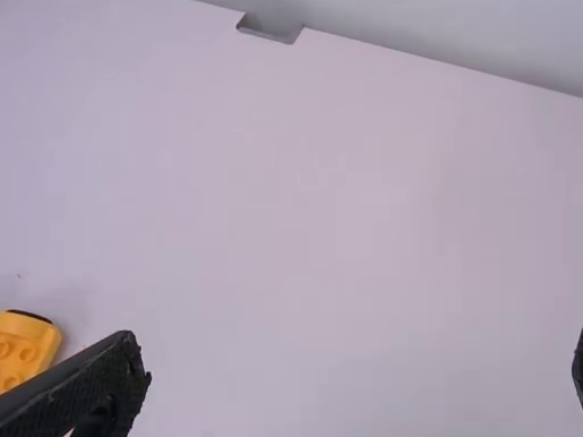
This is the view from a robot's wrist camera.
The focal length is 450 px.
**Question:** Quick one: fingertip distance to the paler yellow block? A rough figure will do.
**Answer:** 256mm

